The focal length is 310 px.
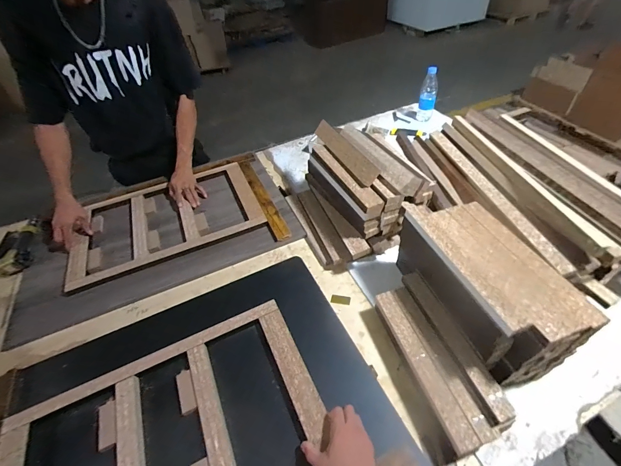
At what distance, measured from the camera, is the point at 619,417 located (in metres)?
1.165

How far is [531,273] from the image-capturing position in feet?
1.800

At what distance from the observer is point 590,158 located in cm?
193.3

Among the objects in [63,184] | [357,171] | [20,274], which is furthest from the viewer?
[63,184]

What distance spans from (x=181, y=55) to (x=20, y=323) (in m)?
0.918

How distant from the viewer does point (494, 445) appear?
1.796 ft

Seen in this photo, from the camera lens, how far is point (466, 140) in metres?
0.931

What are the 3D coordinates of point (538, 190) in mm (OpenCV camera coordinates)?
(554, -104, 750)

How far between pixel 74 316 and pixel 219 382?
1.525ft

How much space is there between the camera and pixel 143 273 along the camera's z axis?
0.853m

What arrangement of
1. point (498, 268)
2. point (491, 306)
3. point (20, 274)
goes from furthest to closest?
point (20, 274) → point (498, 268) → point (491, 306)

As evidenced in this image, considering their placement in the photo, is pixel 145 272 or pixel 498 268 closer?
pixel 498 268

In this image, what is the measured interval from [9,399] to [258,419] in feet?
1.676

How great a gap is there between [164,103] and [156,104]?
0.028 meters

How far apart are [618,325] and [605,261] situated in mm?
172

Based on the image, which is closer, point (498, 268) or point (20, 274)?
point (498, 268)

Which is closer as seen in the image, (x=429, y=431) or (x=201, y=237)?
(x=429, y=431)

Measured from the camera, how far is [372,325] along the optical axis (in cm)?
72.5

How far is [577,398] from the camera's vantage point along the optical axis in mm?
589

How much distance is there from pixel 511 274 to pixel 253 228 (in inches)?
26.34

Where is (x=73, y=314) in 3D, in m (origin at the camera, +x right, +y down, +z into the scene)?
(-0.610, 0.212, 0.796)

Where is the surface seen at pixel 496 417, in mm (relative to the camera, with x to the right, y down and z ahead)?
(309, 306, 511)

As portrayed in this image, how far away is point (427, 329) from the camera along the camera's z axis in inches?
25.08
